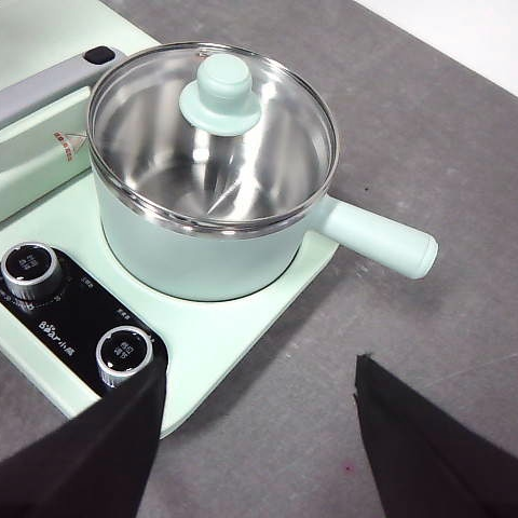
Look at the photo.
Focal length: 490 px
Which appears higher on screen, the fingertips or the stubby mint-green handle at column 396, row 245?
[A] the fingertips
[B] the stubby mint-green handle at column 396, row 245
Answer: [B]
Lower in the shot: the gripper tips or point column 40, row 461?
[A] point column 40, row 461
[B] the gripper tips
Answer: [A]
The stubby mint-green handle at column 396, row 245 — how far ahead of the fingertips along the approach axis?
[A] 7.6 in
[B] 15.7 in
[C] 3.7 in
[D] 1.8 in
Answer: [A]
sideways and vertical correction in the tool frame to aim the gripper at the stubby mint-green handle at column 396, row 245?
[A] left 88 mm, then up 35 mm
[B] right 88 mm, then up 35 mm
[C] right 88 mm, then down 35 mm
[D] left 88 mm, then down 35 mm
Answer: [C]
